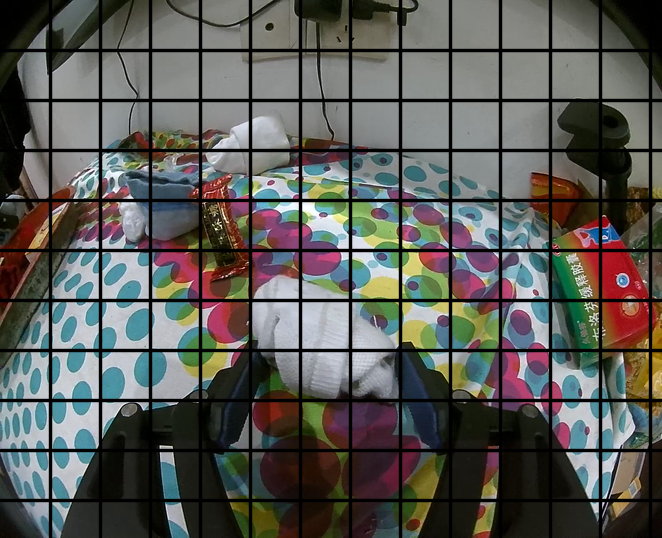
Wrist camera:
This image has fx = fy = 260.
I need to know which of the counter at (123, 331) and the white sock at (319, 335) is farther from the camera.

The counter.

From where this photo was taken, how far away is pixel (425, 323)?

Roughly 13.5 cm.

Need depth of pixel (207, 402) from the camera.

Roughly 6.8 cm.

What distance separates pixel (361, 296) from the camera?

Roughly 14.7 cm.

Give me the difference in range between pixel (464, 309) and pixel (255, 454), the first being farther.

Roughly 4.9 cm.

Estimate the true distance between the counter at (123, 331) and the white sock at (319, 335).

Roughly 13.7 cm.

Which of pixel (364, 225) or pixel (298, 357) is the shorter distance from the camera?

Pixel (298, 357).

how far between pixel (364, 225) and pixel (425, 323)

Roughly 8.7 cm.

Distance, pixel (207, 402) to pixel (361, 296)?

Roughly 10.2 cm.

